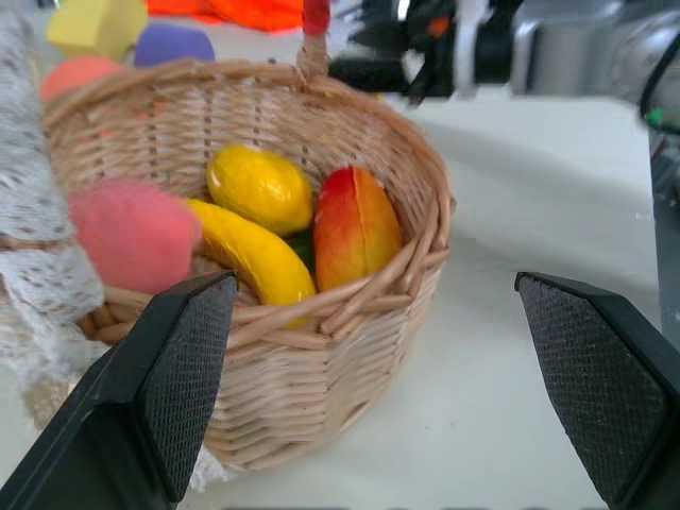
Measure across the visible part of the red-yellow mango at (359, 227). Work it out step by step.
Real size ≈ 4.8 cm
Edge pixels: (314, 230), (401, 225)
Apparent size = √((401 - 314)² + (230 - 225)²) = 87 px
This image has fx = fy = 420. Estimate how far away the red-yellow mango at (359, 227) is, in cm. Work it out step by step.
Distance from the camera = focal length × real size / apparent size = 420 × 4.8 / 87 = 23.2 cm
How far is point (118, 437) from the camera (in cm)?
5.9
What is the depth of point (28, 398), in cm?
12.6
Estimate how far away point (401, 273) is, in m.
0.15
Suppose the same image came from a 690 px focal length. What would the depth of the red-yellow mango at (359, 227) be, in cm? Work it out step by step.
Distance from the camera = focal length × real size / apparent size = 690 × 4.8 / 87 = 38.1 cm
